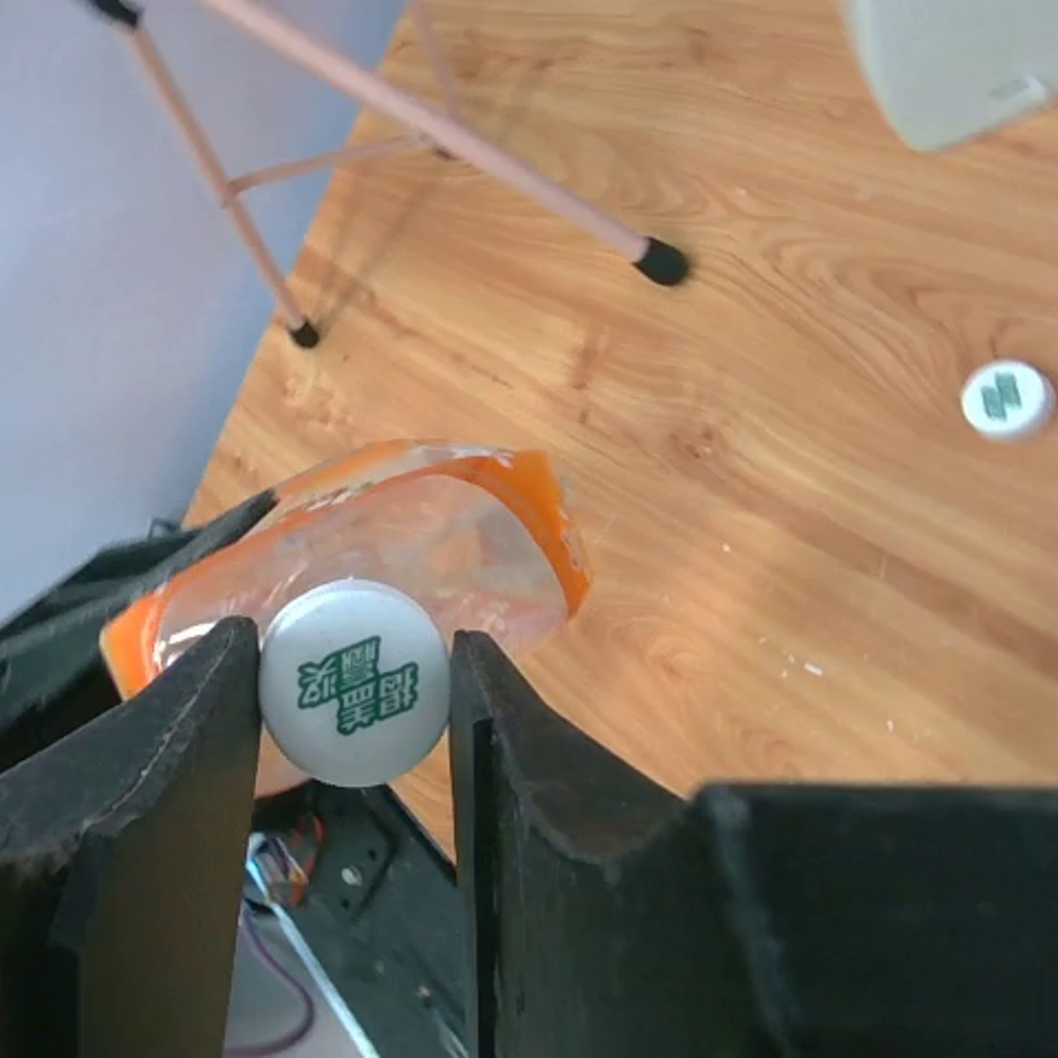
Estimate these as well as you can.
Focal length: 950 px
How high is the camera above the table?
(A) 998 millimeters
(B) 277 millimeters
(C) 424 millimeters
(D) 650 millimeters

(C)

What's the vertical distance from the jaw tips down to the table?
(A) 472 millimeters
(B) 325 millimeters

(B)

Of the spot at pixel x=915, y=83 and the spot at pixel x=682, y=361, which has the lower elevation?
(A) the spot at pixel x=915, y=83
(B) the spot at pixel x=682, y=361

(B)

